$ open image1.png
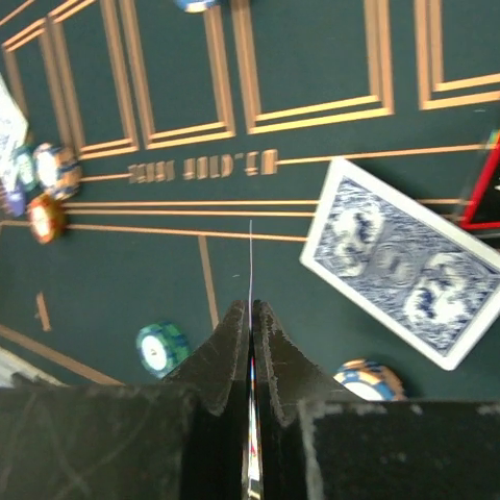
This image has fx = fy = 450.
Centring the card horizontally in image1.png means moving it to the left.
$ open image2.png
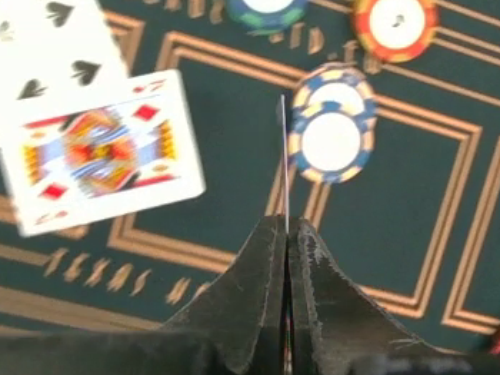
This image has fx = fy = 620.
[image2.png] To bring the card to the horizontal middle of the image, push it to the right.
